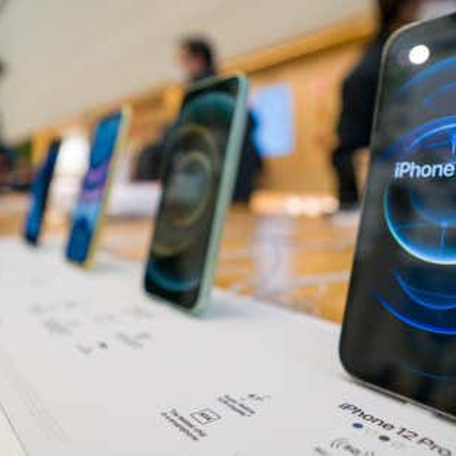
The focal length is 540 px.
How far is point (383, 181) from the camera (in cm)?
24.9
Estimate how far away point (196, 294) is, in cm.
31.3
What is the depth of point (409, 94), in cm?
24.5
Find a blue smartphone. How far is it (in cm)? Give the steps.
Location: (95, 187)
Opposite edges: (76, 263), (116, 113)
Span in the image = sqrt((116 - 76)^2 + (263 - 113)^2) = 155 px
Real span: about 13.8 cm
Depth = focal length * real span / span in the image = 540 * 13.8 / 155 = 48.1 cm
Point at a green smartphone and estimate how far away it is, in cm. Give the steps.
Location: (198, 192)
Opposite edges: (171, 303), (221, 78)
Span in the image = sqrt((221 - 171)^2 + (303 - 78)^2) = 230 px
Real span: about 14.6 cm
Depth = focal length * real span / span in the image = 540 * 14.6 / 230 = 34.3 cm
